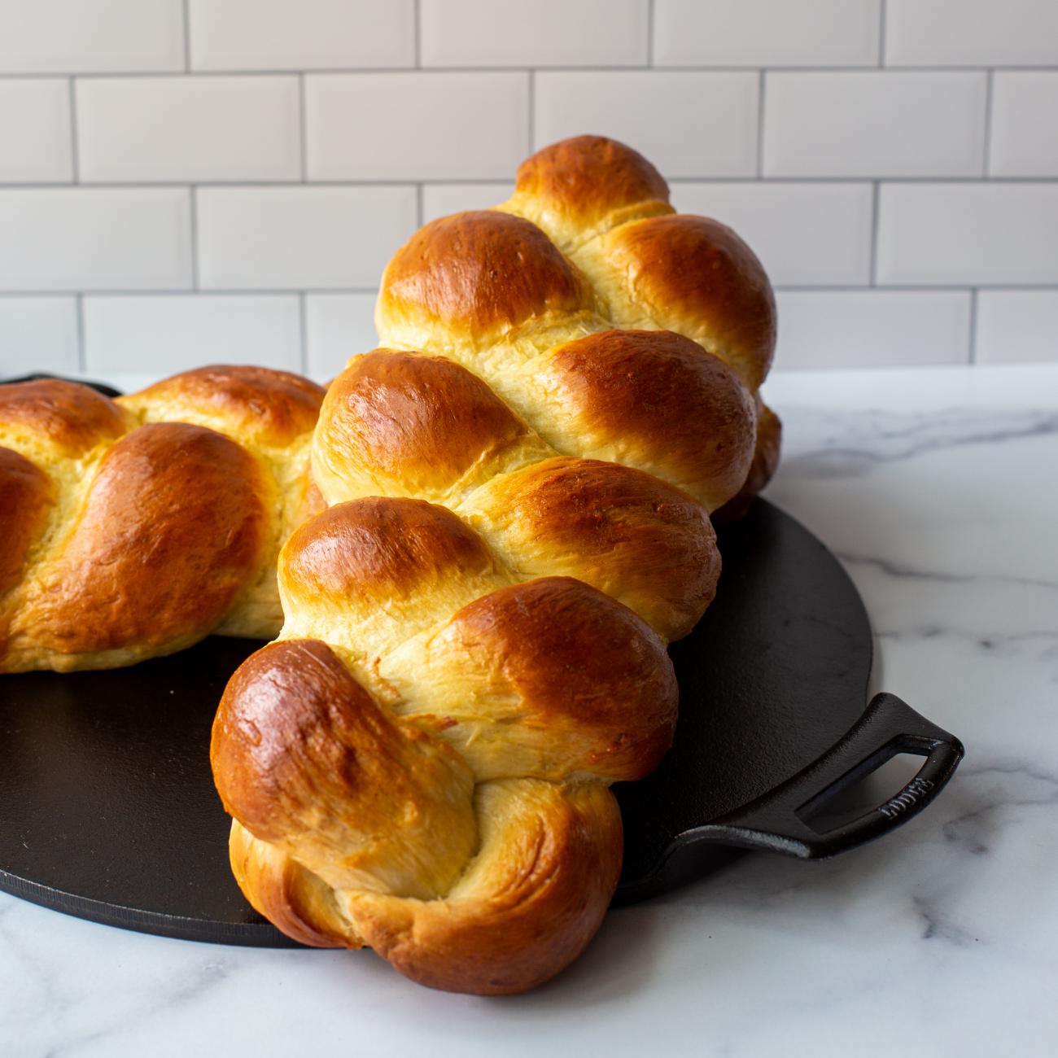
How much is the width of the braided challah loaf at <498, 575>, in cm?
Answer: The braided challah loaf at <498, 575>: about 14.1 cm.
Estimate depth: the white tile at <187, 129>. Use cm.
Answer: Approximately 127.0 cm.
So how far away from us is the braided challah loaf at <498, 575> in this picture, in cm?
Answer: The depth is 70.8 cm.
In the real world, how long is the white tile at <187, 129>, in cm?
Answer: around 14.7 cm
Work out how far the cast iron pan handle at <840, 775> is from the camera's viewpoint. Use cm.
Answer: Looks like 71.1 cm.
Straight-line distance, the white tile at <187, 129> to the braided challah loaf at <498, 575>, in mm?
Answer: Roughly 665 mm.
